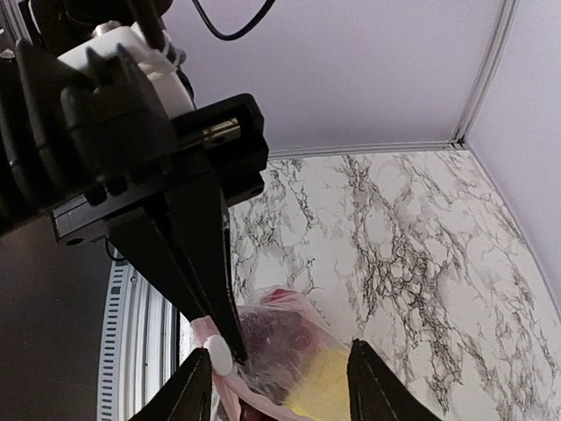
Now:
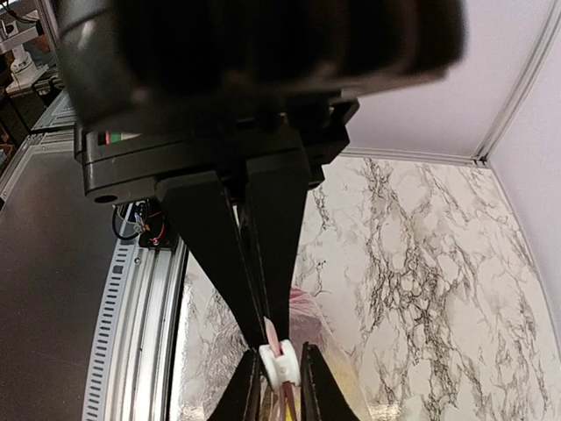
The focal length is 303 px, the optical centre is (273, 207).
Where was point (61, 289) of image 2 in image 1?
[64, 316]
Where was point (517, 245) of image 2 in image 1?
[503, 219]
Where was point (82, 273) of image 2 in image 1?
[82, 297]
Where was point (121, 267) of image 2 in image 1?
[118, 288]
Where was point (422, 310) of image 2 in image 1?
[416, 295]
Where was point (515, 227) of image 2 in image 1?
[500, 203]
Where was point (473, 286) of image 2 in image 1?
[464, 265]
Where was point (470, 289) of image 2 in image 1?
[461, 268]
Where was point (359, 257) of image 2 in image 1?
[347, 251]
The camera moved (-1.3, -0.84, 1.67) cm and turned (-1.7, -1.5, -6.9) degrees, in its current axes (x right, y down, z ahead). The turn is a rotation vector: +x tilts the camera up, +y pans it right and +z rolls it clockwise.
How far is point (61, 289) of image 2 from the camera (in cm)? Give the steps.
Same point in image 1: (64, 316)
Lens distortion: too large to triangulate
Depth ≈ 43.0 cm
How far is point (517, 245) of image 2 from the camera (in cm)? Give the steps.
Same point in image 1: (503, 219)
Lens distortion: too large to triangulate
Depth ≈ 50.6 cm
